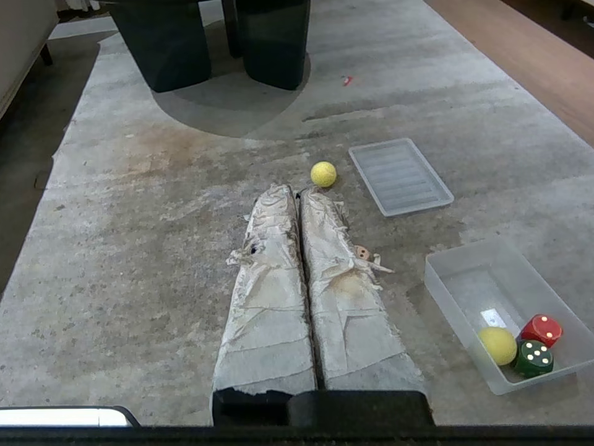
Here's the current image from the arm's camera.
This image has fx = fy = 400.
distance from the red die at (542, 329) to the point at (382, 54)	116.6 cm
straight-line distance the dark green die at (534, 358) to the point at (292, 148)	77.3 cm
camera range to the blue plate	not in the image
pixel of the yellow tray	yellow tray not visible
